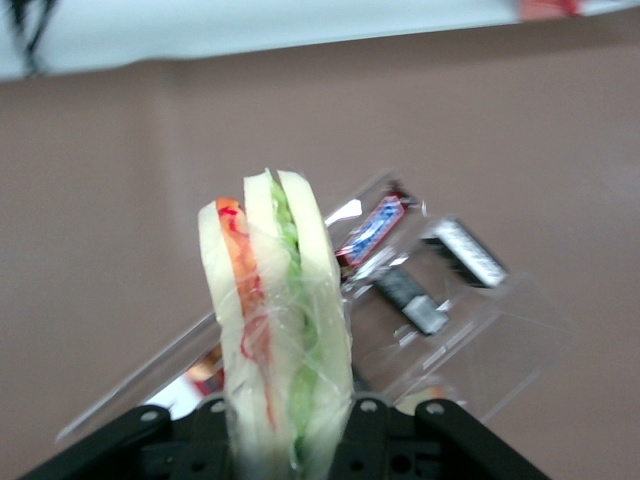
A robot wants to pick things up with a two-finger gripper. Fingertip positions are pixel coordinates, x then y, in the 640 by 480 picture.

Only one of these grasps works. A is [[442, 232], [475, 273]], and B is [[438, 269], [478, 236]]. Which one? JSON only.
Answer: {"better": "B", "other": "too_narrow"}

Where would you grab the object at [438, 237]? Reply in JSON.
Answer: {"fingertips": [[435, 216], [483, 291]]}

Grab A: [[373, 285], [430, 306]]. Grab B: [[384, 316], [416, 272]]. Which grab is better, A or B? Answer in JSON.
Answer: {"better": "B", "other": "too_narrow"}

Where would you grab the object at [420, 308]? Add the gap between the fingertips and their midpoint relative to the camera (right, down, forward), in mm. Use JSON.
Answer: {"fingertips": [[384, 317], [422, 278]], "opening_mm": 54, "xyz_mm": [79, 58, 386]}

